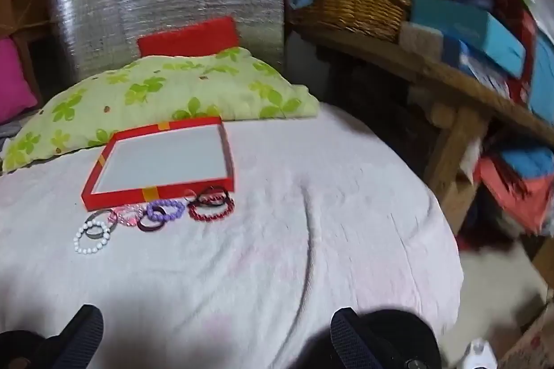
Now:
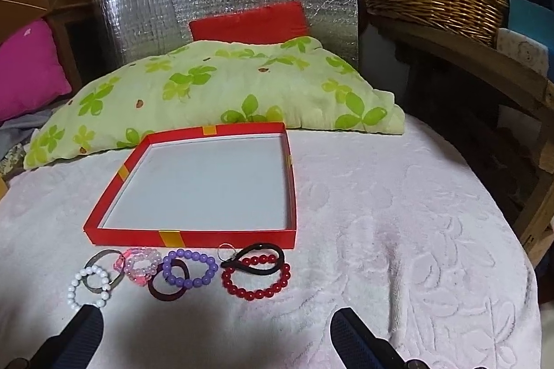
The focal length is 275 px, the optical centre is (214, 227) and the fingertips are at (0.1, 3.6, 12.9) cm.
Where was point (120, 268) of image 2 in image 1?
[113, 219]
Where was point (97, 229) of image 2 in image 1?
[91, 195]
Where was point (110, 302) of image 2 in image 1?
[110, 241]
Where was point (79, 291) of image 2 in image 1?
[83, 240]
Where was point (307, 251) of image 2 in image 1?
[244, 193]
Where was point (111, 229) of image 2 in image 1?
[103, 193]
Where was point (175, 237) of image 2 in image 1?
[153, 192]
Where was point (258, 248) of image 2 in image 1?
[211, 192]
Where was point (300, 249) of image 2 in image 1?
[239, 192]
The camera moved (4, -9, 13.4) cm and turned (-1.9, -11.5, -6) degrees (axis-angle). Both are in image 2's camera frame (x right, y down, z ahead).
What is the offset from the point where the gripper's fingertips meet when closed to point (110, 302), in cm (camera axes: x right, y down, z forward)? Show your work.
Match in image 1: (110, 241)
Lens distortion: too large to triangulate
Depth by eye ~ 28.9 cm
Right of the camera ~ -11.9 cm
Down from the camera ~ 8.6 cm
From the fingertips = (right, down, depth) - fingertips = (-11.9, 8.6, 28.9) - (0.1, 3.6, 12.9) = (-12.0, 5.0, 16.0) cm
Between the fingers? no
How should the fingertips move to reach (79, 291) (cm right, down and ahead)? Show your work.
Match in image 1: (83, 240)
Lens distortion: too large to triangulate
Depth by eye ~ 30.6 cm
Right of the camera ~ -16.8 cm
Down from the camera ~ 8.0 cm
From the fingertips = (right, down, depth) - fingertips = (-16.8, 8.0, 30.6) - (0.1, 3.6, 12.9) = (-16.9, 4.4, 17.7) cm
Between the fingers? no
